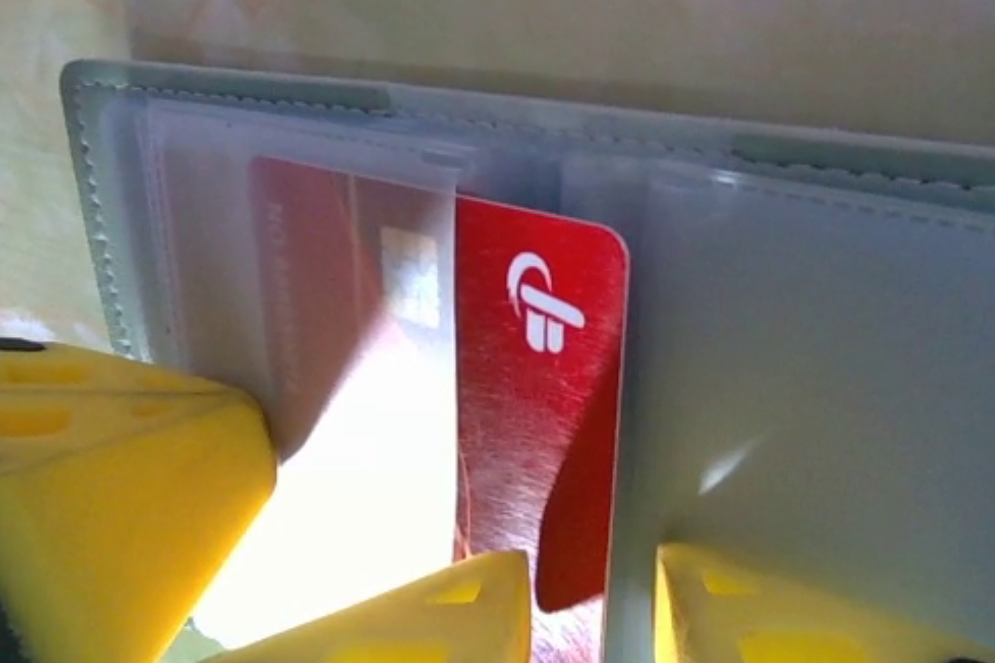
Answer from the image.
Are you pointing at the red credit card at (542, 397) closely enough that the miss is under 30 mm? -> yes
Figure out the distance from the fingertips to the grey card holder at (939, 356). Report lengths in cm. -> about 4.7 cm
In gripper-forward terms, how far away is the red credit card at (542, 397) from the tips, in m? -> about 0.014 m
